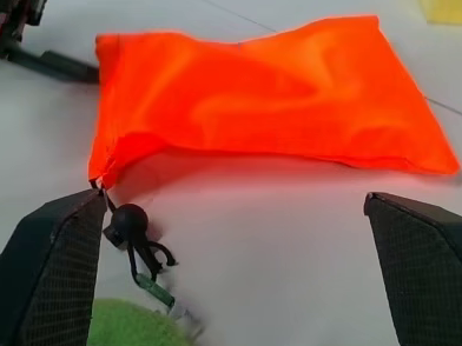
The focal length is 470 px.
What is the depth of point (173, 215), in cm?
22.5
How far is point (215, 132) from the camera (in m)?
0.230
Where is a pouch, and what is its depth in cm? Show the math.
Location: (282, 93)
Edges: (98, 108), (424, 95)
Size in the image = √((424 − 98)² + (108 − 95)²) = 326 px
True size ≈ 17.6 cm
Distance from the camera = focal length × true size / size in the image = 470 × 17.6 / 326 = 25.4 cm
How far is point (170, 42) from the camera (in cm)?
28.3
